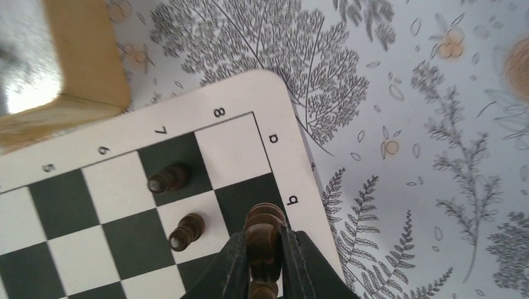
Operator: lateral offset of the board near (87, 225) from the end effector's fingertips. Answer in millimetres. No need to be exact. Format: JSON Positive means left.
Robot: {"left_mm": 114}
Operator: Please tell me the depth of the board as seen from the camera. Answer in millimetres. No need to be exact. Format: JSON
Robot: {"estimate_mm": 164}
